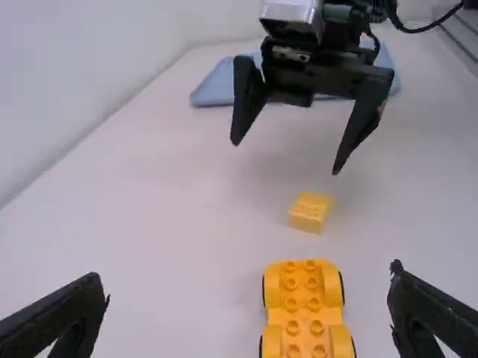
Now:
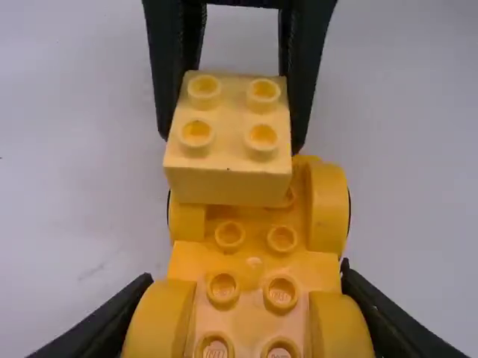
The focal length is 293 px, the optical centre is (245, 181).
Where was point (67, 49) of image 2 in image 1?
[219, 178]
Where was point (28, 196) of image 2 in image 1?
[209, 264]
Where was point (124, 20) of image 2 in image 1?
[248, 157]
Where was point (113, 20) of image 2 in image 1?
[242, 157]
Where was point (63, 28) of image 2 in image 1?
[215, 163]
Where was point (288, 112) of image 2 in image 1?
moved
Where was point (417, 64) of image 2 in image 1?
[434, 195]
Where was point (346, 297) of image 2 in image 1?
on the gripper
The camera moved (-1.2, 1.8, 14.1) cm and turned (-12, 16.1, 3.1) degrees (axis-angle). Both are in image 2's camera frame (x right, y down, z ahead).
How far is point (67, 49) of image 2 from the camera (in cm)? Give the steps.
In image 1: (219, 178)
Lens distortion: small
Corrected for the turn = (219, 178) rotated by (12, -16.1, -3.1) degrees = (128, 117)
Parallax in y = 117 - 49 = 68 px
Pixels from centre = 117 - 181 = -64 px
Depth = (focal length * move down - pixels from centre * move ahead) / parallax = (293 * 1.8 - (-64) * 14.1) / 68 = (527.4 - (-902.4)) / 68 = 1429.8 / 68 = 21.0 cm
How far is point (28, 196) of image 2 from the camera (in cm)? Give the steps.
In image 1: (209, 264)
Lens distortion: small
Corrected for the turn = (209, 264) rotated by (12, -16.1, -3.1) degrees = (126, 208)
Parallax in x = 126 - 28 = 98 px
Pixels from centre = 126 - 245 = -119 px
Depth = (focal length * move right - pixels from centre * move ahead) / parallax = (293 * (-1.2) - (-119) * 14.1) / 98 = (-351.6 - (-1677.9)) / 98 = 1326.3 / 98 = 13.5 cm
